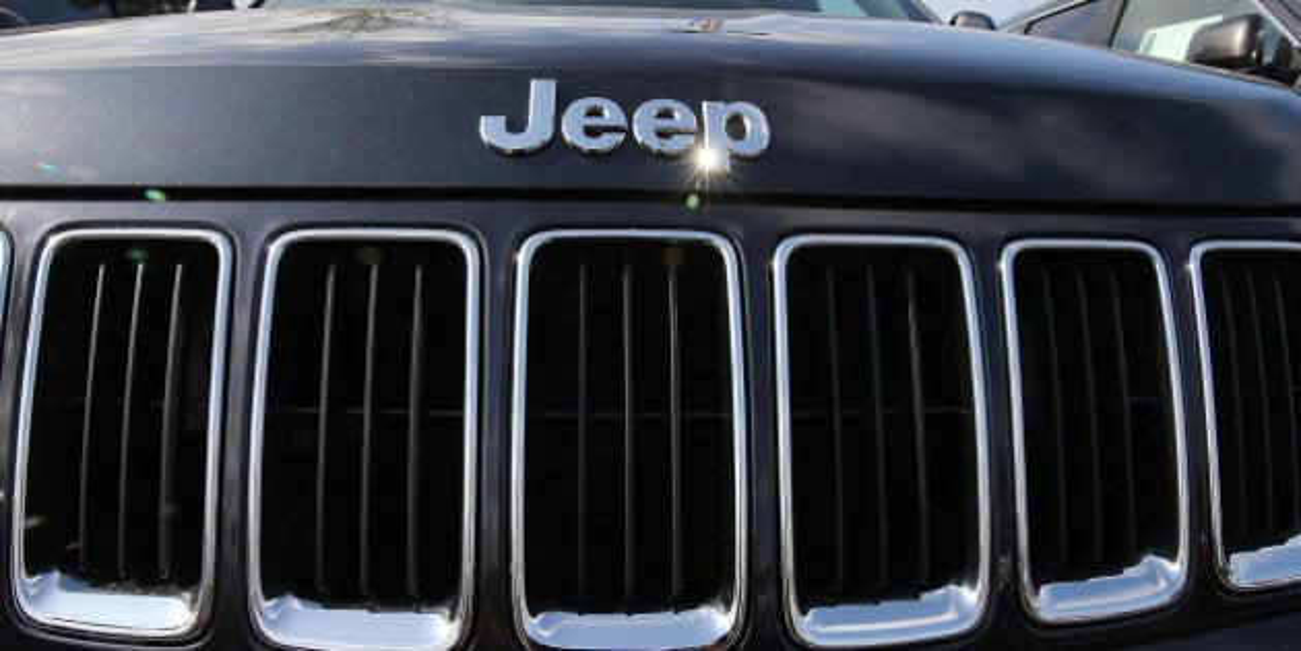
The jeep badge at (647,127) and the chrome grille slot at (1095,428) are 11.6 inches apart.
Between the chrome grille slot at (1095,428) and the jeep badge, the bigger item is the chrome grille slot.
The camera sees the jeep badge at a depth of 36.2 inches.
